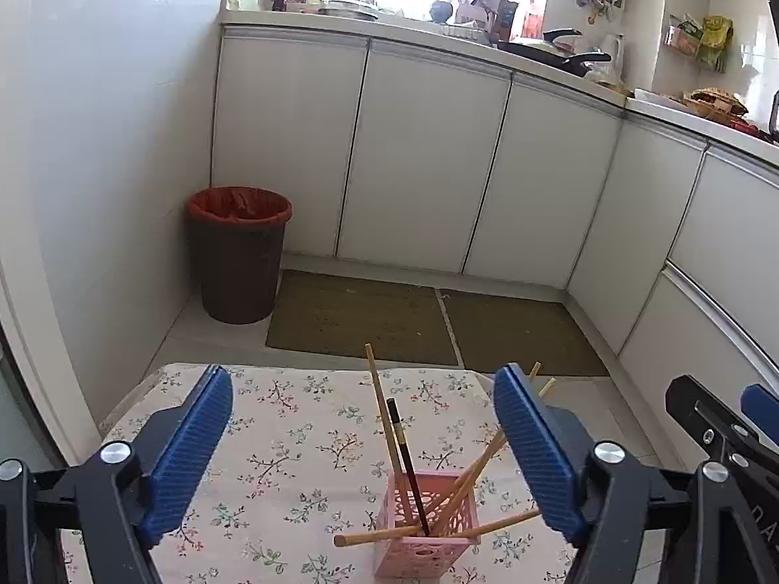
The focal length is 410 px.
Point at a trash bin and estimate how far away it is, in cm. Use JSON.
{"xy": [235, 223], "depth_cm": 86.6}
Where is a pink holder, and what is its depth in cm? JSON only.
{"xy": [415, 555], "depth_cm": 28.3}
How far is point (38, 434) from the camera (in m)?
0.286
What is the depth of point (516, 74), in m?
0.983
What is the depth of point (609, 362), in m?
1.052
